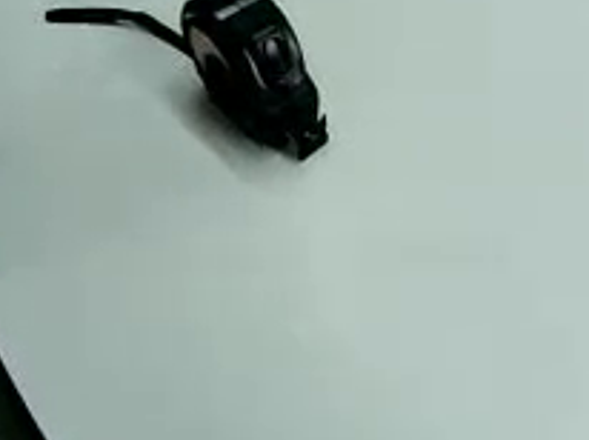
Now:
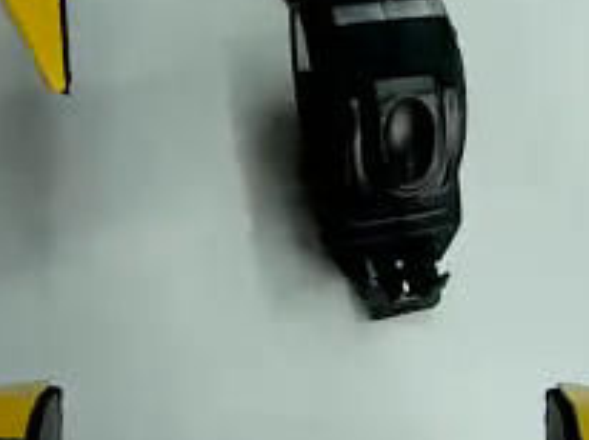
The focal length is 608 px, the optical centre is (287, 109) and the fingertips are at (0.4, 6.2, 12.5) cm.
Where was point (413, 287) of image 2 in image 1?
[311, 132]
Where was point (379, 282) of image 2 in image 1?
[295, 141]
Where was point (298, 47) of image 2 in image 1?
[197, 48]
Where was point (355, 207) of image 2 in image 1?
[266, 102]
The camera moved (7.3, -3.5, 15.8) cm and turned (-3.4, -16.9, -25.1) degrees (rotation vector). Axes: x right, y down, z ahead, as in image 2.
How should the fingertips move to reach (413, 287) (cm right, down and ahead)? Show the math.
Same point in image 1: (311, 132)
Lens distortion: small
Without the rotation = (311, 132) rotated by (3.4, 16.9, 25.1) degrees = (487, 146)
Parallax in y = 146 - 287 = -141 px
Pixels from centre = 146 - 109 = 37 px
Depth = (focal length × move down - pixels from centre × move ahead) / parallax = (608 × (-3.5) - 37 × 15.8) / (-141) = (-2128 - 584.6) / (-141) = -2712.6 / (-141) = 19.2 cm
Right of the camera ≈ 4.2 cm
Down from the camera ≈ 5.9 cm
Offset = (right, down, depth) - fingertips = (4.2, 5.9, 19.2) - (0.4, 6.2, 12.5) = (3.8, -0.3, 6.7) cm
Between the fingers? no
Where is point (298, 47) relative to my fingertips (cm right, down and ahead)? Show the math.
Same point in image 1: (197, 48)
Lens distortion: small
Without the rotation = (197, 48) rotated by (3.4, 16.9, 25.1) degrees = (415, 18)
Parallax in x = 415 - 298 = 117 px
Pixels from centre = 415 - 287 = 128 px
Depth = (focal length × move right - pixels from centre × move ahead) / parallax = (608 × 7.3 - 128 × 15.8) / 117 = (4438.4 - 2022.4) / 117 = 2416 / 117 = 20.6 cm
Right of the camera = (x - centre x) × depth / focal length = (298 - 287) × 20.6 / 608 = 0.4 cm
Down from the camera = (y - centre y) × depth / focal length = (47 - 109) × 20.6 / 608 = -2.1 cm
Offset = (right, down, depth) - fingertips = (0.4, -2.1, 20.6) - (0.4, 6.2, 12.5) = (0.0, -8.3, 8.1) cm
Between the fingers? no
